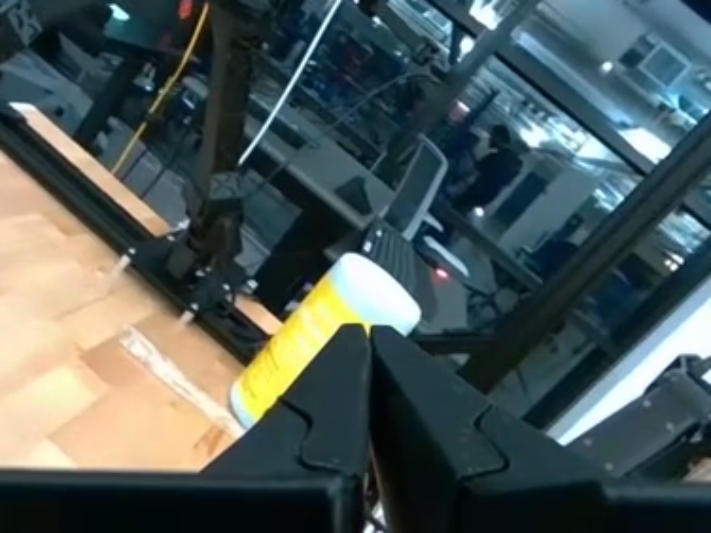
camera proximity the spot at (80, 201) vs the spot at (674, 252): the spot at (80, 201)
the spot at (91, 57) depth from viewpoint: 3.2 m
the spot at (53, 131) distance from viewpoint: 0.9 m
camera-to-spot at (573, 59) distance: 3.5 m
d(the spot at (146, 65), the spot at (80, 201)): 1.7 m
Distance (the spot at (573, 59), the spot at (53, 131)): 3.3 m
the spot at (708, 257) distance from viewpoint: 3.5 m
